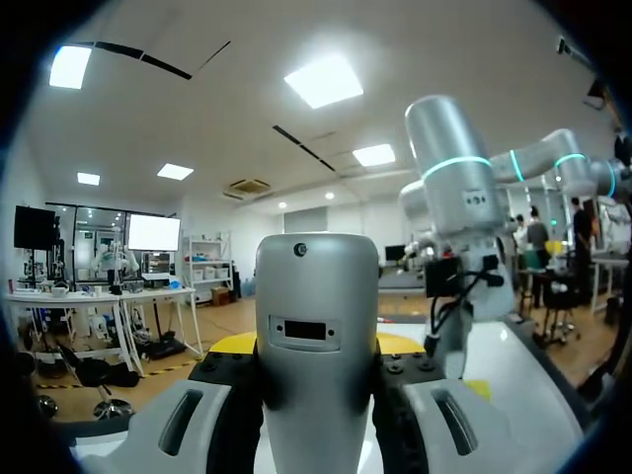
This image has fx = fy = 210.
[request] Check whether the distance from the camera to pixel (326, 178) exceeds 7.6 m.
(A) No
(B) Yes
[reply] A
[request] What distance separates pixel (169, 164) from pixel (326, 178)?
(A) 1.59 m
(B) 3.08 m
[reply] B
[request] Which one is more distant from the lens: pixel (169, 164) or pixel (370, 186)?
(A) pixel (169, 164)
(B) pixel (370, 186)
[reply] B
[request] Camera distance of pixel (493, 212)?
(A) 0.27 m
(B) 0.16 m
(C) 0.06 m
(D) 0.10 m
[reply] B
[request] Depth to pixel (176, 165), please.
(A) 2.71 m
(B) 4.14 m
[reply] A
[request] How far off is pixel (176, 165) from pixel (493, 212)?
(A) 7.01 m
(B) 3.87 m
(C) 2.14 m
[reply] B
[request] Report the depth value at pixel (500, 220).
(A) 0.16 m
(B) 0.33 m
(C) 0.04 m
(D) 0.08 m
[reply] A
